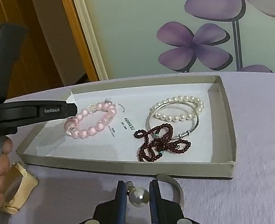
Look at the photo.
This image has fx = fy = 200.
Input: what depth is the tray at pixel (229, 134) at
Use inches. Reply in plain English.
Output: Along the camera's viewing axis, the tray at pixel (229, 134) is 8.2 inches out.
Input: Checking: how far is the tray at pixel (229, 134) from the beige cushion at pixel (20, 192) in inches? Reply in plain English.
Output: Measured in 3D, the distance from the tray at pixel (229, 134) to the beige cushion at pixel (20, 192) is 10.3 inches.
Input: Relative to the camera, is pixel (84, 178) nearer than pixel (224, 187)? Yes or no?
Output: No.
